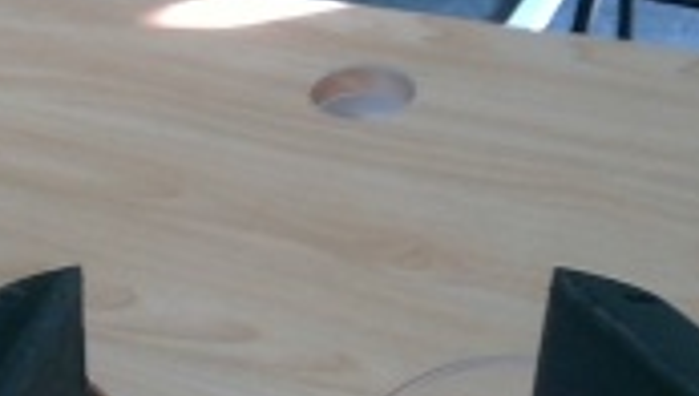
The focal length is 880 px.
depth offset the spot at (115, 34) relative to the spot at (232, 349)	7.6in
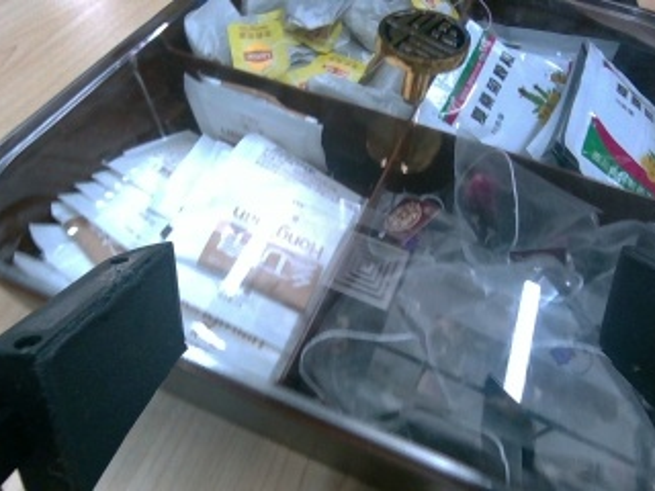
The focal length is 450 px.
depth offset the spot at (277, 50) relative to the spot at (248, 281)	2.5in
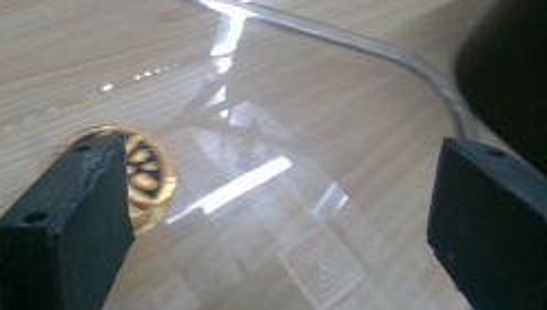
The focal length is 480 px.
depth offset the spot at (153, 16) relative to the spot at (180, 255)	2.4in
